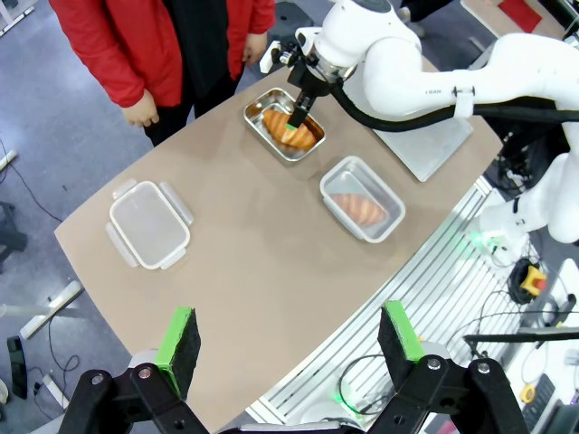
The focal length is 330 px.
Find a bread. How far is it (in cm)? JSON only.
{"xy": [300, 137], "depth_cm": 75.6}
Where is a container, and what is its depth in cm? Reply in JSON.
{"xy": [350, 175], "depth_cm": 78.4}
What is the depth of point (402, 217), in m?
0.715
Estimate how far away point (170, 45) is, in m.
0.596
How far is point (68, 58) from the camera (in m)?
1.714
